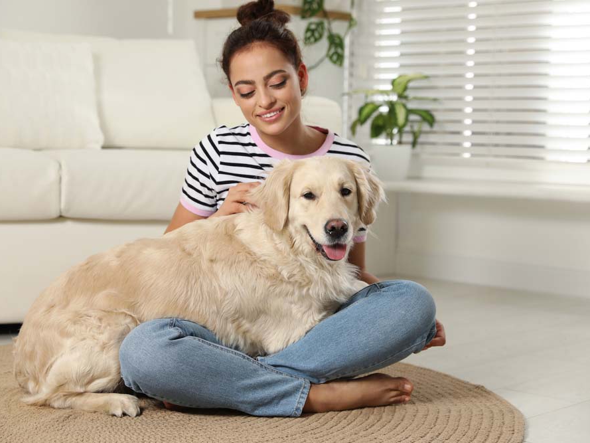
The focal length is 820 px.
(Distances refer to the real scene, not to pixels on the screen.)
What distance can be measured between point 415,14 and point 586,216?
1.44 m

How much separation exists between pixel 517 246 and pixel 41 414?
2.69 metres

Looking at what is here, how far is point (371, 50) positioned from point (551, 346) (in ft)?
7.65

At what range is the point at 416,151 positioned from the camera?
439cm

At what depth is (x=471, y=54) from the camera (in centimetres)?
417

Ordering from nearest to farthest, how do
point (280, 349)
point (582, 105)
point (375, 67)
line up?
1. point (280, 349)
2. point (582, 105)
3. point (375, 67)

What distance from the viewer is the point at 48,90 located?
11.0 feet

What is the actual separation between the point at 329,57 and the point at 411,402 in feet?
9.42

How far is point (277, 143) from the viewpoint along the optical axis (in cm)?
221

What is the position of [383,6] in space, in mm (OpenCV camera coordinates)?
(488, -1175, 4506)

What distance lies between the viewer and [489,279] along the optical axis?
4042 millimetres

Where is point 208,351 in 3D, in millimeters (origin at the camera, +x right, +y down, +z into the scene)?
(-189, 281, 1778)

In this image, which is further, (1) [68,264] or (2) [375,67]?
(2) [375,67]

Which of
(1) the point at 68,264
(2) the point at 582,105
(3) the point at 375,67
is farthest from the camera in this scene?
(3) the point at 375,67

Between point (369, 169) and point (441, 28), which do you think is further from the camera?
point (441, 28)

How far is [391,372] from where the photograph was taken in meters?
2.33

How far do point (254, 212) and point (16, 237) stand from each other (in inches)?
45.7

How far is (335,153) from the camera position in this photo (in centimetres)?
223

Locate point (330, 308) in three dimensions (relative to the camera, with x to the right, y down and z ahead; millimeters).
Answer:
(85, 210, 1985)

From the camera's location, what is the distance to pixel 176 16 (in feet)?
15.8

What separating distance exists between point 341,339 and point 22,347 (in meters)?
0.74

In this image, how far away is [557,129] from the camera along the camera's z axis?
12.7 feet

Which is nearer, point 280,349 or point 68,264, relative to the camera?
point 280,349
